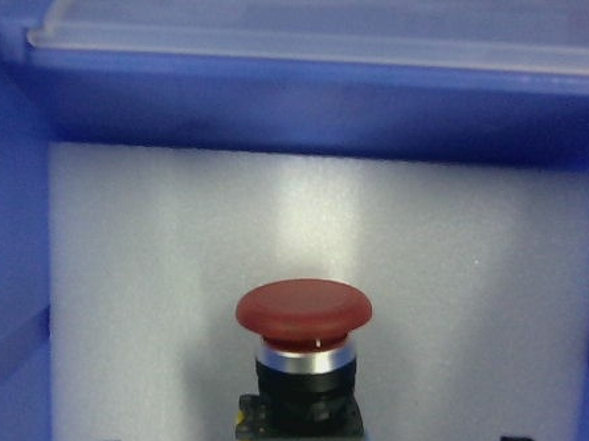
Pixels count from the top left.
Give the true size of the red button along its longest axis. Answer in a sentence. Judging from the image, the red button is about 4.0cm long.
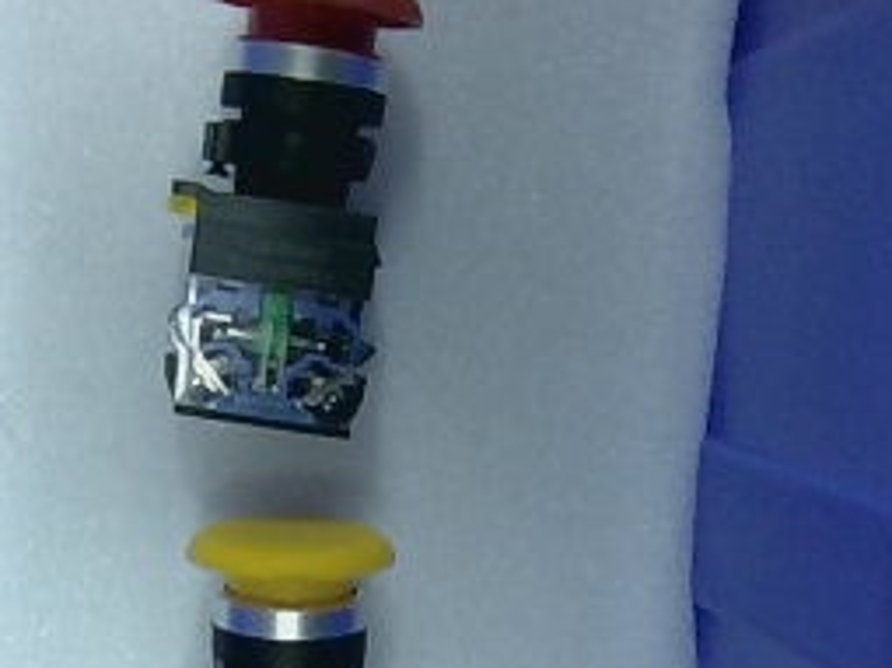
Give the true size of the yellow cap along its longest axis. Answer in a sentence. Judging from the image, the yellow cap is about 3.7cm long.
